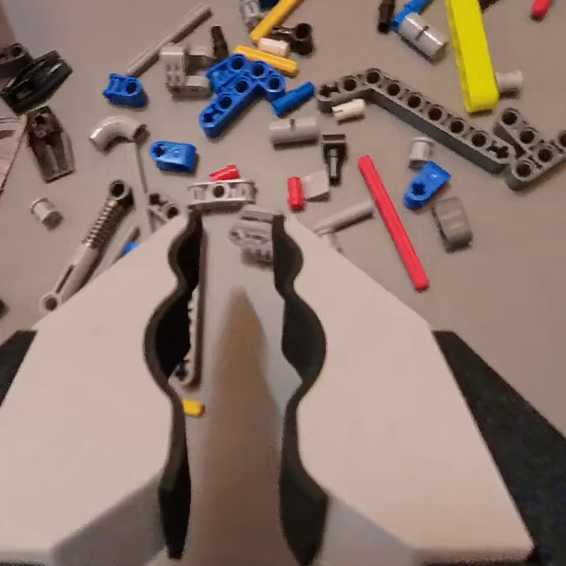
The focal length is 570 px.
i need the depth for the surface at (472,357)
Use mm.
94 millimetres
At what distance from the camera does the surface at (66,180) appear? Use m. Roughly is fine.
0.20 metres
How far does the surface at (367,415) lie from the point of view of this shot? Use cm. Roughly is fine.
8 centimetres
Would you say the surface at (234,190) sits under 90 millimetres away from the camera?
no
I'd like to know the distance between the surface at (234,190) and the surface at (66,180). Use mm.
64 millimetres
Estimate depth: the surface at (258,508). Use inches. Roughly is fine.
7 inches
